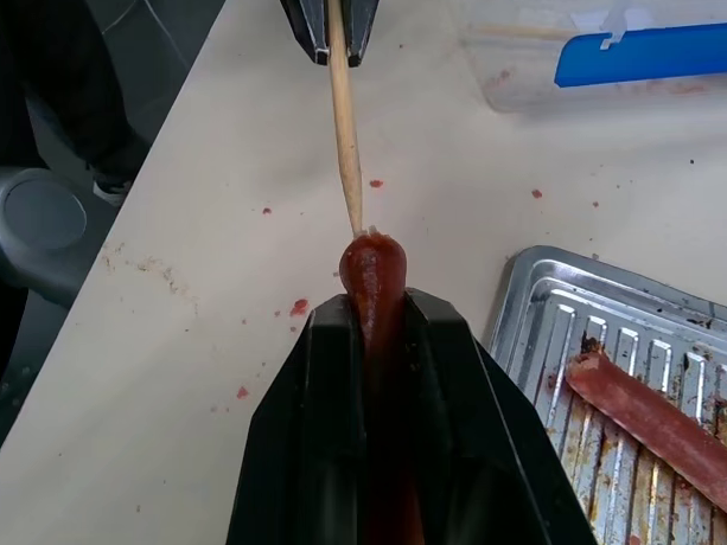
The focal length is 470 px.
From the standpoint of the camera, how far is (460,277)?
198 millimetres

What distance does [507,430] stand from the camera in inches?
2.40

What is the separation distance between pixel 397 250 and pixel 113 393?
0.144 m

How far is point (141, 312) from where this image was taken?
7.63 inches

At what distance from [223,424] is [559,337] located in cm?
13.4

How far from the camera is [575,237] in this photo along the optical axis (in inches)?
8.14

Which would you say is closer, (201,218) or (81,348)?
(81,348)

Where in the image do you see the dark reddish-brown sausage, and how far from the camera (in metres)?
[374,294], 0.087 metres

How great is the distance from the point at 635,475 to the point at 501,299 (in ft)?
0.254

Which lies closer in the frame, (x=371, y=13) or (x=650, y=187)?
(x=371, y=13)

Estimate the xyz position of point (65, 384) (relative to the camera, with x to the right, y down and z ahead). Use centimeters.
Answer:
(-11.5, 4.3, 17.6)

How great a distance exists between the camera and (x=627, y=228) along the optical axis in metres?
0.208

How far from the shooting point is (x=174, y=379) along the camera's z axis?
0.182 m

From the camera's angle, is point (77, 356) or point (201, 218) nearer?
point (77, 356)

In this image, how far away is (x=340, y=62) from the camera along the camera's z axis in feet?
0.373

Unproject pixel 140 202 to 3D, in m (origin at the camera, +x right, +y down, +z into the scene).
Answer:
(-0.104, -0.033, 0.213)

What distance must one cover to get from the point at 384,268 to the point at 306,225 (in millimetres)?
127

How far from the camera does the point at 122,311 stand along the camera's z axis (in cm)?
19.2
